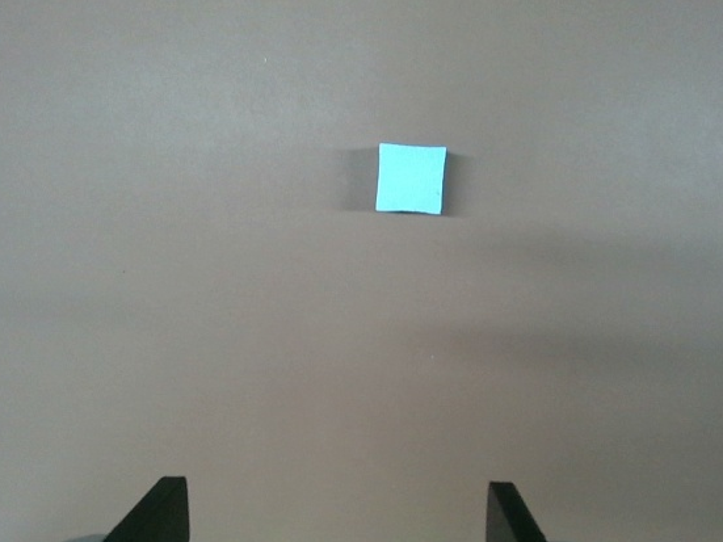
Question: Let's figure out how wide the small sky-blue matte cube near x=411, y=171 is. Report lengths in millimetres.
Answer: 59 millimetres, roughly.

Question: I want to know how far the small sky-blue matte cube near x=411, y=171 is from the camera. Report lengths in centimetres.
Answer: Maybe 45.3 centimetres.

